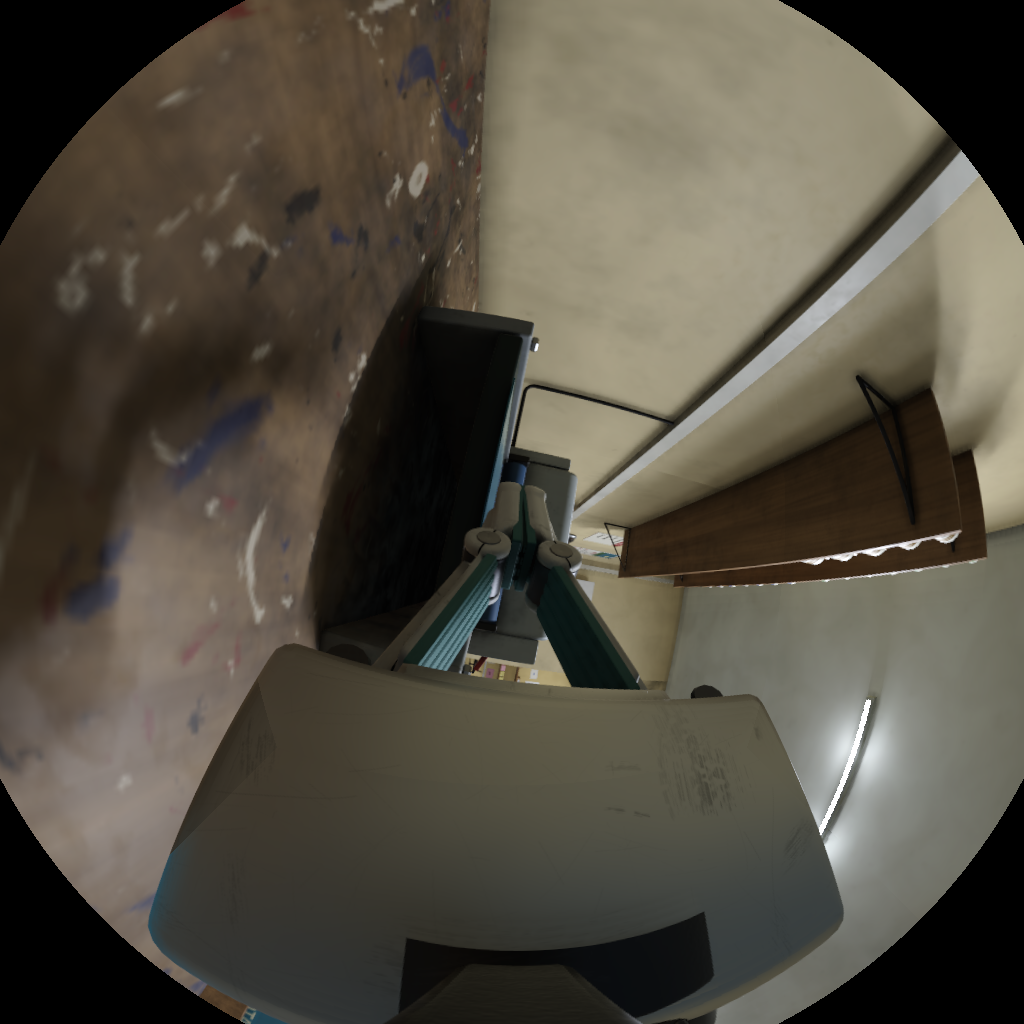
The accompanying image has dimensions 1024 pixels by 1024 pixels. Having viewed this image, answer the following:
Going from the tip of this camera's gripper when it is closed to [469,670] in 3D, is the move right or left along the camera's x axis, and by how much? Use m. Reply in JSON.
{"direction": "left", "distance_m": 0.031}

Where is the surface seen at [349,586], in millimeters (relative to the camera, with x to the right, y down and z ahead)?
(-122, 56, 238)

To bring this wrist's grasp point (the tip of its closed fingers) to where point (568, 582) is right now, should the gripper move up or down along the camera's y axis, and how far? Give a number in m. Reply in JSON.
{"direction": "down", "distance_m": 0.020}

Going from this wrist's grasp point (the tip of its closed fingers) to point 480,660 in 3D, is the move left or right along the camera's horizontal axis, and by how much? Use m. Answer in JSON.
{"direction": "left", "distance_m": 0.056}

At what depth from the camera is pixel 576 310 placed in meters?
0.457

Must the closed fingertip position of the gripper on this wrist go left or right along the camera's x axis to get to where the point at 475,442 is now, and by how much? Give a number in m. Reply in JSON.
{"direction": "left", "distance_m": 0.027}

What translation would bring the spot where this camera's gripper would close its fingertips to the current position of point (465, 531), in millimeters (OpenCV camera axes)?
(-32, 9, 41)

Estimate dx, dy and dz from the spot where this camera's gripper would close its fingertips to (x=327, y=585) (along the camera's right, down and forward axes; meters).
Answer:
(-0.122, 0.044, 0.027)

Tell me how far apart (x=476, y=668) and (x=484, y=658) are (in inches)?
0.88

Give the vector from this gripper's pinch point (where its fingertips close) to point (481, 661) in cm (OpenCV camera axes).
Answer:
(-5.4, 24.7, 37.2)

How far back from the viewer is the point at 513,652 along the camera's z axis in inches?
19.77

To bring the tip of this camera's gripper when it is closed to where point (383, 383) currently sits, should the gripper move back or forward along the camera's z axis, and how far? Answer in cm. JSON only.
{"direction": "forward", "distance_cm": 5.1}

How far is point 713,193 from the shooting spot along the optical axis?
0.689 feet

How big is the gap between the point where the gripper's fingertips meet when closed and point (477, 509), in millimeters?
51

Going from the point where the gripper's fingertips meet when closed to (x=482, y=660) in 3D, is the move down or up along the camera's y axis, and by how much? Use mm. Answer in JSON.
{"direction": "down", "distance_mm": 245}

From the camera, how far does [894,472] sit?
1.156 ft

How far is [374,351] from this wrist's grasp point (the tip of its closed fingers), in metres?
0.140

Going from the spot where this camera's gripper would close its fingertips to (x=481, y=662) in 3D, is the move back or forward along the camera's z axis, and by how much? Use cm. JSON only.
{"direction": "forward", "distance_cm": 37.1}
